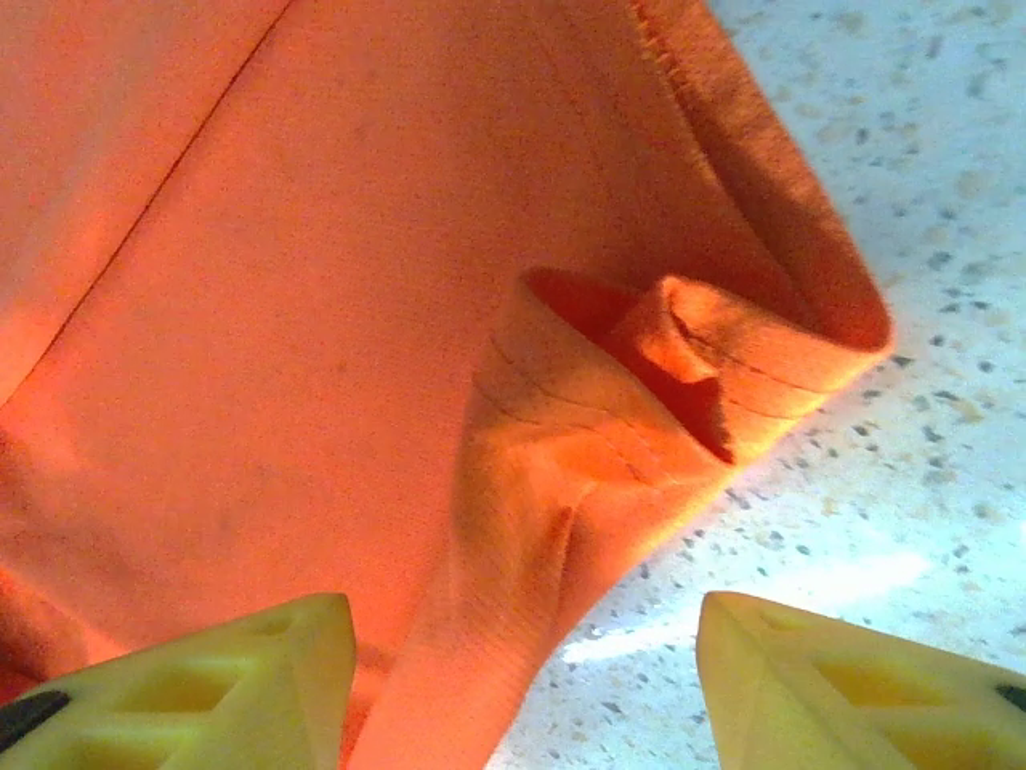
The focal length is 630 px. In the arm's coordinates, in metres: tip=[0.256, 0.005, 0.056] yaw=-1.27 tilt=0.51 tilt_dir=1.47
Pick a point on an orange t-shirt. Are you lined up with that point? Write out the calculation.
Orange t-shirt: at (279, 209)
Where the gripper would land: (609, 521)
Offset right in the image ≈ -0.092 m
Offset up in the image ≈ 0.062 m
Image right, in the arm's axes = (cos(yaw), sin(yaw)) = (cos(-1.27), sin(-1.27)) = (0.296, -0.955)
Image up, in the arm's axes = (-sin(yaw), cos(yaw)) = (0.955, 0.296)
Move = offset right × image right + offset up × image up = -0.092 × (0.296, -0.955) + 0.062 × (0.955, 0.296) = (0.032, 0.106) m
Target = tip + move = (0.256, 0.005) + (0.032, 0.106) = (0.288, 0.111) m
Length of the move = √(0.032² + 0.106²) = 0.111 m
Lined up (within 0.02 m)? 0.111 ≥ 0.02, so no
